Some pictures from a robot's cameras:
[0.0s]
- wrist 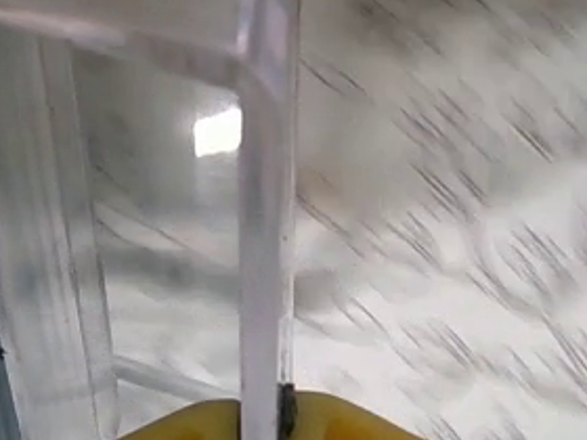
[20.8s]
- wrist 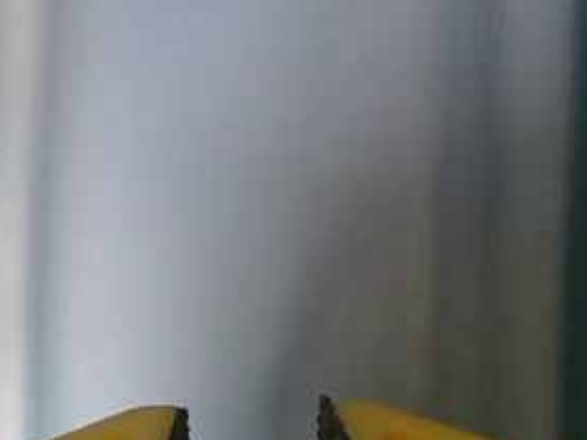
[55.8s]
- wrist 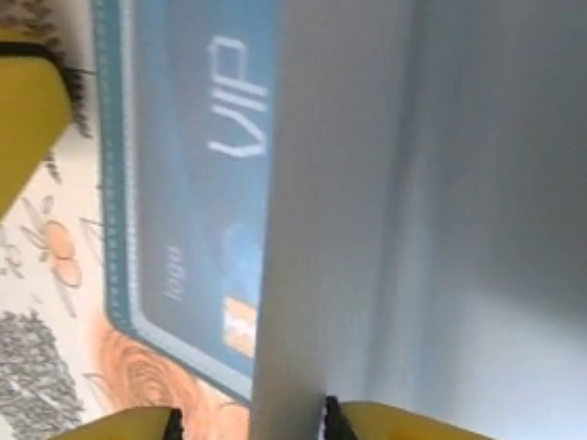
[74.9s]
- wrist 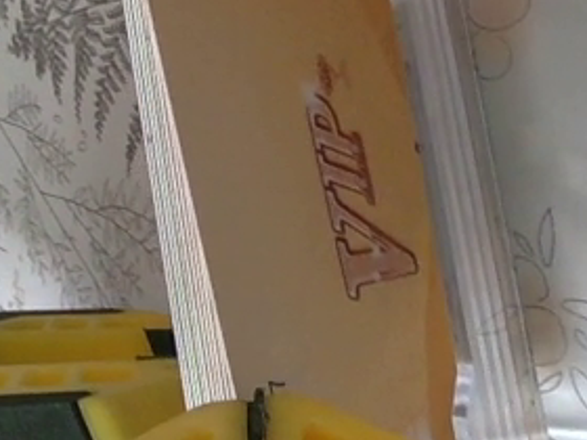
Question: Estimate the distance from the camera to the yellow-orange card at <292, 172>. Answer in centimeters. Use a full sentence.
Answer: The estimated depth of the yellow-orange card at <292, 172> from the camera is 12.4 cm.

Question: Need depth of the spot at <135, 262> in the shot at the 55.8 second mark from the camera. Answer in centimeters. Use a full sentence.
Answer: The image puts the spot at <135, 262> in the shot at the 55.8 second mark at a depth of 16.7 cm.

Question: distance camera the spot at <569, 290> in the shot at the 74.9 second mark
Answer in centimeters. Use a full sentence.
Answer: The spot at <569, 290> in the shot at the 74.9 second mark is at a depth of 14.9 cm.

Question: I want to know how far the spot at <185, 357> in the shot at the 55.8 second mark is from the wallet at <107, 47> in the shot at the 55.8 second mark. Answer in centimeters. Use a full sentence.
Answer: Measured point to point, the spot at <185, 357> in the shot at the 55.8 second mark and the wallet at <107, 47> in the shot at the 55.8 second mark are 6.4 cm apart.

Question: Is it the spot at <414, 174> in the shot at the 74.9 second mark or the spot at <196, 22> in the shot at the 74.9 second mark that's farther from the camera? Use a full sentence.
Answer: Comparing how far the spot at <414, 174> in the shot at the 74.9 second mark and the spot at <196, 22> in the shot at the 74.9 second mark are from the camera, the farther is the spot at <414, 174> in the shot at the 74.9 second mark.

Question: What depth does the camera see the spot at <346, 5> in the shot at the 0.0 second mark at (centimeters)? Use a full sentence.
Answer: Relative to the camera, the spot at <346, 5> in the shot at the 0.0 second mark sits at a depth of 14.0 cm.

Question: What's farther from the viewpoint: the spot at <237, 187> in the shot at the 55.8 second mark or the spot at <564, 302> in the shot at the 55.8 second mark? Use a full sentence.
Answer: Of the spot at <237, 187> in the shot at the 55.8 second mark and the spot at <564, 302> in the shot at the 55.8 second mark, the one sitting further away is the spot at <237, 187> in the shot at the 55.8 second mark.

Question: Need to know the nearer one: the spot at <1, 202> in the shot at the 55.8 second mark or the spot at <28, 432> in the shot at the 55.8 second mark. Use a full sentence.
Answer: The spot at <1, 202> in the shot at the 55.8 second mark and the spot at <28, 432> in the shot at the 55.8 second mark differ in depth, and the closer of them is the spot at <1, 202> in the shot at the 55.8 second mark.

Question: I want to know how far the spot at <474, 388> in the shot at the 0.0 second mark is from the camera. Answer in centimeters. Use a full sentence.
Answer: By my estimate, the spot at <474, 388> in the shot at the 0.0 second mark is 16.2 cm from the camera.

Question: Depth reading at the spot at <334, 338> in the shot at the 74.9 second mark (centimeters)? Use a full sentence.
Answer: The camera is separated from the spot at <334, 338> in the shot at the 74.9 second mark by 12.5 cm.

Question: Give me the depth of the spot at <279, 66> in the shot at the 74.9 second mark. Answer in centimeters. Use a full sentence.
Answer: The camera is separated from the spot at <279, 66> in the shot at the 74.9 second mark by 12.6 cm.

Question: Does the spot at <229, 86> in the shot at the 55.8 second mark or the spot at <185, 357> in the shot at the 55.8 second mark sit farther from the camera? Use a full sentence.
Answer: Between the spot at <229, 86> in the shot at the 55.8 second mark and the spot at <185, 357> in the shot at the 55.8 second mark, the object deeper in the scene is the spot at <185, 357> in the shot at the 55.8 second mark.

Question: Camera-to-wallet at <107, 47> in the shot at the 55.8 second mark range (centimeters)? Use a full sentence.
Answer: The depth of the wallet at <107, 47> in the shot at the 55.8 second mark is 15.4 cm.

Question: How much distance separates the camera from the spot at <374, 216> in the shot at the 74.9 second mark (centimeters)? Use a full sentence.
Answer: The spot at <374, 216> in the shot at the 74.9 second mark sits 13.5 cm from the camera.

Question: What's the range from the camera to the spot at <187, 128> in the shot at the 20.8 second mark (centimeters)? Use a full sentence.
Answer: From where the picture was taken, the spot at <187, 128> in the shot at the 20.8 second mark is about 11.2 cm away.

